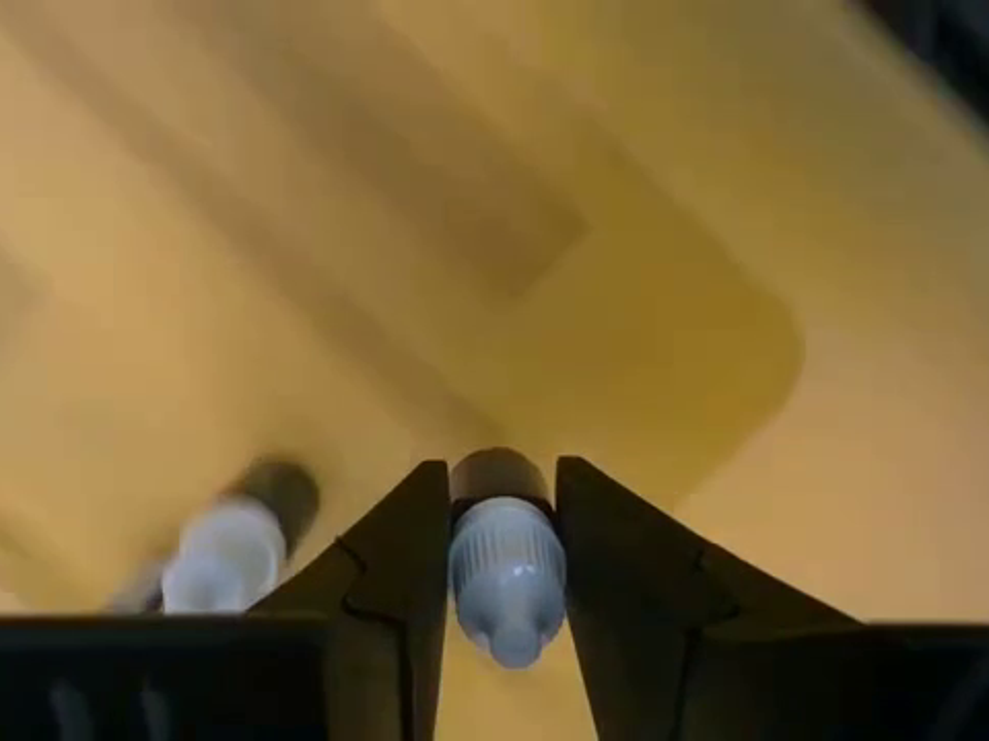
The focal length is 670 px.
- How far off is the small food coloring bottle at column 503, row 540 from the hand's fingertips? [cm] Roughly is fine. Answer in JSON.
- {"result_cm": 2}
